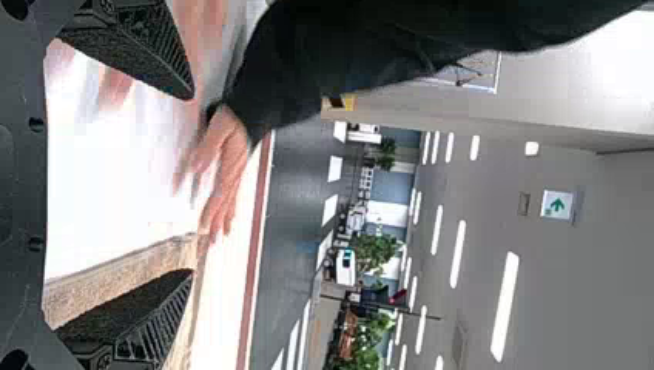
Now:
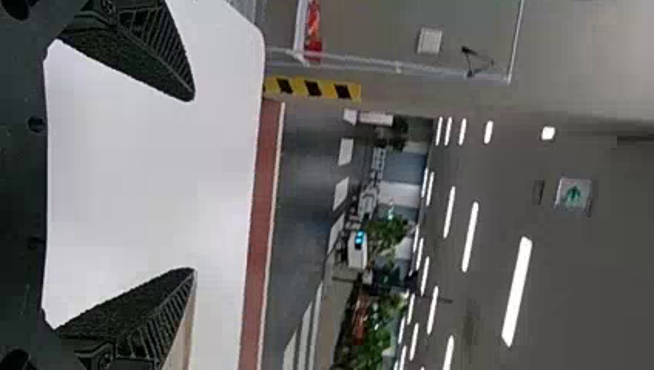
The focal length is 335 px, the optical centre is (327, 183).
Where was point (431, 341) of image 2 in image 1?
[420, 360]
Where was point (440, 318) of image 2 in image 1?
[429, 336]
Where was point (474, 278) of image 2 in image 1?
[462, 295]
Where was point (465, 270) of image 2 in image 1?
[453, 287]
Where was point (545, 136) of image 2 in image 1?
[528, 151]
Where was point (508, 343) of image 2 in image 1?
[497, 357]
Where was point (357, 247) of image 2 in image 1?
[345, 265]
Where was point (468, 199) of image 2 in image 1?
[455, 217]
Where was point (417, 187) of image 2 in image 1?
[404, 207]
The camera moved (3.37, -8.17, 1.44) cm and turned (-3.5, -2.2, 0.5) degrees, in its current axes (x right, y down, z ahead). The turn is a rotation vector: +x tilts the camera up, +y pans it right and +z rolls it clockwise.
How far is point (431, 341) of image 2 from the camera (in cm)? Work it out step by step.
In image 1: (420, 360)
Lens distortion: small
Corrected for the turn = (420, 360) rotated by (3.5, 2.2, -0.5) degrees = (432, 336)
Parallax in y = 336 − 341 = -5 px, too small to triangulate
Depth ≈ 827.8 cm
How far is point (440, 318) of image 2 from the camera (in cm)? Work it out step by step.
In image 1: (429, 336)
Lens distortion: small
Corrected for the turn = (429, 336) rotated by (3.5, 2.2, -0.5) degrees = (442, 313)
Parallax in y = 313 − 318 = -5 px, too small to triangulate
Depth ≈ 782.8 cm
